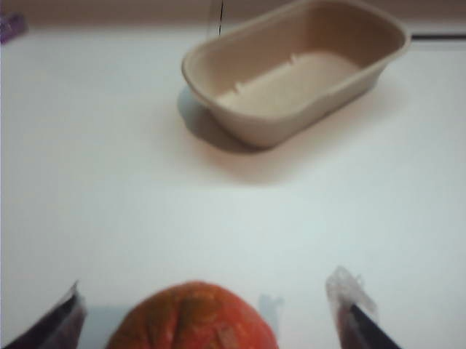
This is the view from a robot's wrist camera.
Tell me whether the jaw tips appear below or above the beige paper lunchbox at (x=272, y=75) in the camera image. below
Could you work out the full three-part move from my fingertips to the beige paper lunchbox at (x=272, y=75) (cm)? right by 3.9, then up by 0.8, then forward by 26.5
